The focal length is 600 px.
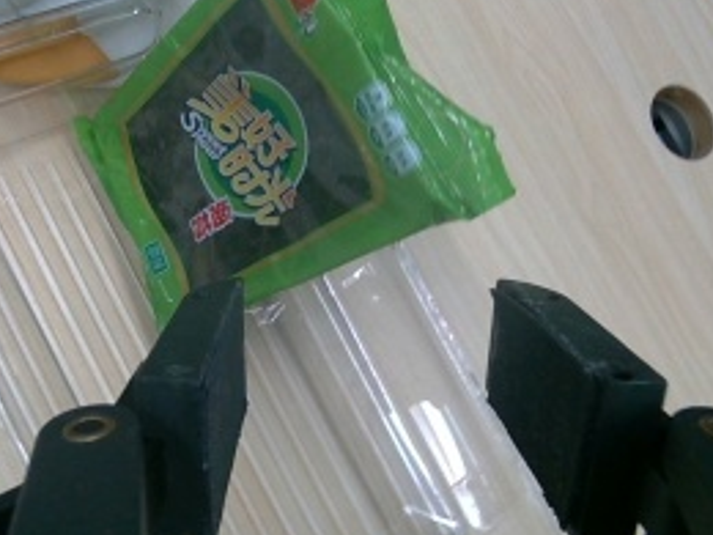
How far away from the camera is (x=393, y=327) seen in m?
0.29

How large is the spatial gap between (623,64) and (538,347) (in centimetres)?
34.4

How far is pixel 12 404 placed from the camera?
0.23 m

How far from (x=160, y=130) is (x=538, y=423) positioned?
194 millimetres

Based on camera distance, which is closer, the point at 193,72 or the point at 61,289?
the point at 193,72

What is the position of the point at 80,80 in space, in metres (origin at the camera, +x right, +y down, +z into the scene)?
(-0.122, -0.083, 0.258)

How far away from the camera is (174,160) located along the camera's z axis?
0.23 meters

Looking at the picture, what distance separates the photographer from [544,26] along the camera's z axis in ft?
1.18

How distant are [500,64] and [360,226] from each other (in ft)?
0.65

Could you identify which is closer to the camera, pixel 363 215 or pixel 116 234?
pixel 363 215

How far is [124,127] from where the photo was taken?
0.794 feet

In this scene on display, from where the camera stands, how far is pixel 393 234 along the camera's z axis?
0.617 ft

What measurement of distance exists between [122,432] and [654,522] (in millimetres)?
62

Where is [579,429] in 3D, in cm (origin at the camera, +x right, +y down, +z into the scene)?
(2.8, 2.0, 7.5)

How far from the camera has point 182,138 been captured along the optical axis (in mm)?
227

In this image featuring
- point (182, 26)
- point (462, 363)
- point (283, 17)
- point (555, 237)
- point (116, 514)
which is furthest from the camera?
point (555, 237)

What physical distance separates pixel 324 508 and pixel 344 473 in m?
0.02

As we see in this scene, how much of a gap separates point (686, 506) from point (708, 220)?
0.36 m

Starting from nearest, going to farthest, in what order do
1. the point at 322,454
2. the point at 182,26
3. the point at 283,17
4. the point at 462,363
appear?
the point at 283,17 → the point at 182,26 → the point at 322,454 → the point at 462,363

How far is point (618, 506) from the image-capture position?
0.08m

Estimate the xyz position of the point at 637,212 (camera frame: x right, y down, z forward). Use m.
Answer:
(0.160, -0.031, 0.352)

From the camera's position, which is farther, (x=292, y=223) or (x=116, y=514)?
(x=292, y=223)

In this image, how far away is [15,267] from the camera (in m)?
0.24
